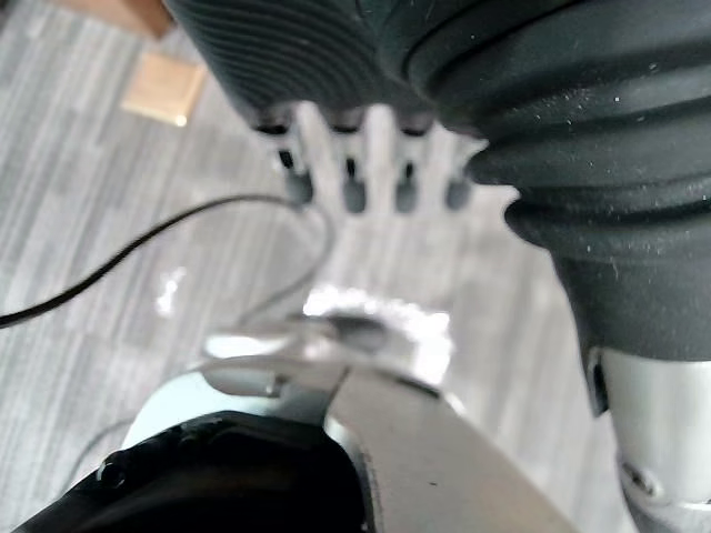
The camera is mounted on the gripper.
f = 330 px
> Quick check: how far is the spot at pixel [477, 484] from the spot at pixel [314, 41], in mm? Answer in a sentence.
The spot at pixel [314, 41] lies at a distance from the spot at pixel [477, 484] of about 112 mm.
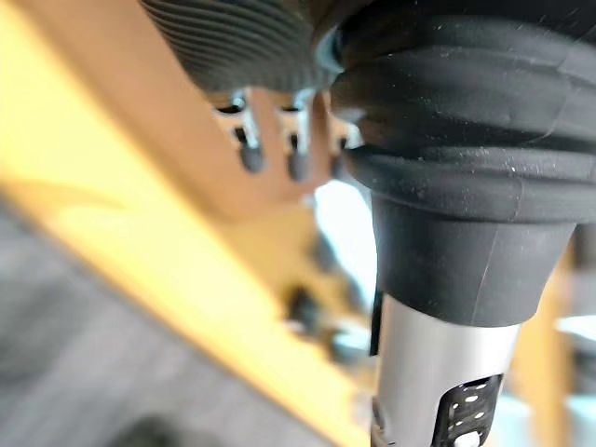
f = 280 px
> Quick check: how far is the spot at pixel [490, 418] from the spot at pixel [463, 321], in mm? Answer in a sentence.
The spot at pixel [463, 321] lies at a distance from the spot at pixel [490, 418] of about 77 mm.
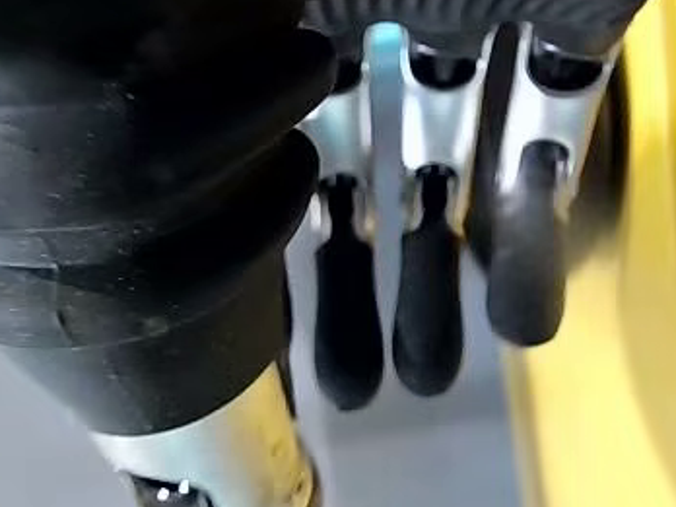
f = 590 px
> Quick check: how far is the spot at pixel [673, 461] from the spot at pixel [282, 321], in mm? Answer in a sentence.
The spot at pixel [282, 321] lies at a distance from the spot at pixel [673, 461] of about 120 mm.
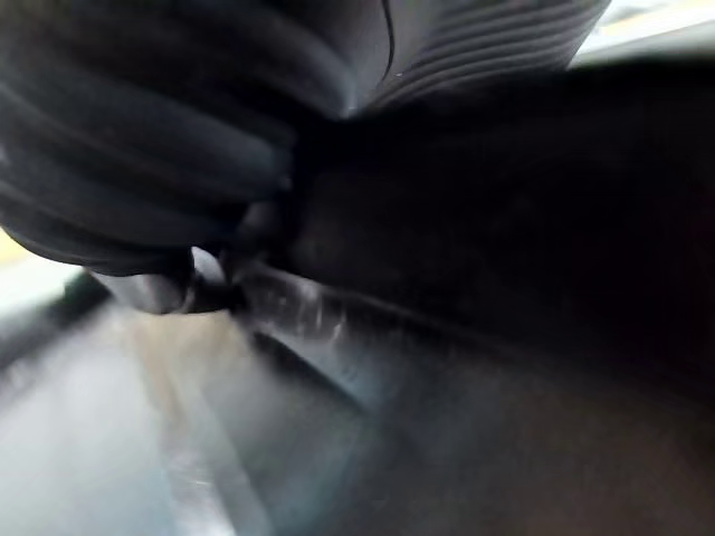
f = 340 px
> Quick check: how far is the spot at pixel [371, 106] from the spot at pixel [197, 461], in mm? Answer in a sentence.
The spot at pixel [197, 461] lies at a distance from the spot at pixel [371, 106] of about 94 mm.
